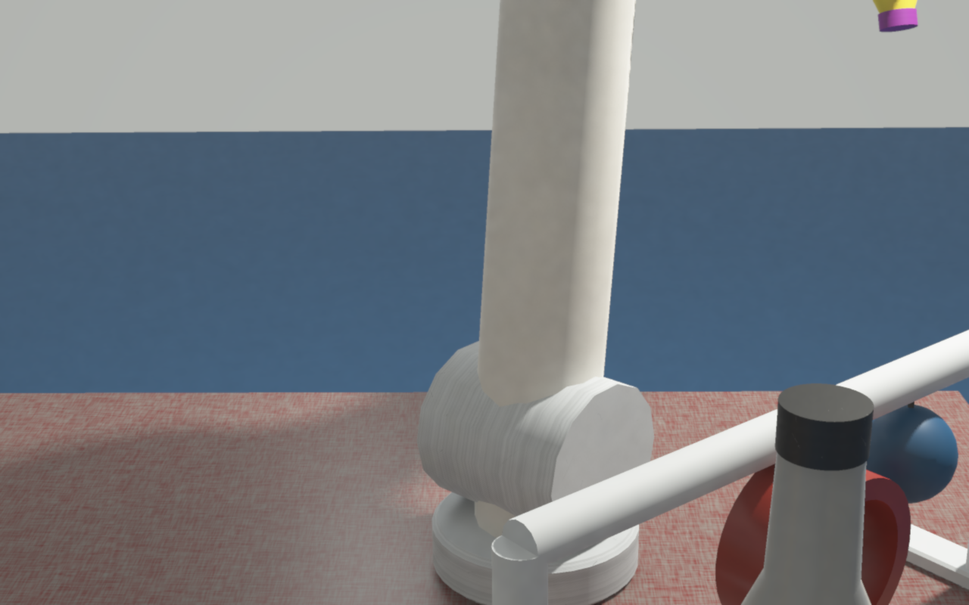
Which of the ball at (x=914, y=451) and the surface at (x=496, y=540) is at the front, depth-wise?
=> the surface at (x=496, y=540)
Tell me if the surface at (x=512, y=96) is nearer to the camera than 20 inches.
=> no
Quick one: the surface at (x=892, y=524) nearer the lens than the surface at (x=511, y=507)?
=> yes
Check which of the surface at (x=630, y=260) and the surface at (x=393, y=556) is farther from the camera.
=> the surface at (x=630, y=260)
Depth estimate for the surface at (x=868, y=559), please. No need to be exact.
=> 29 inches
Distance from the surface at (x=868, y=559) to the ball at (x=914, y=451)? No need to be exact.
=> 3 inches
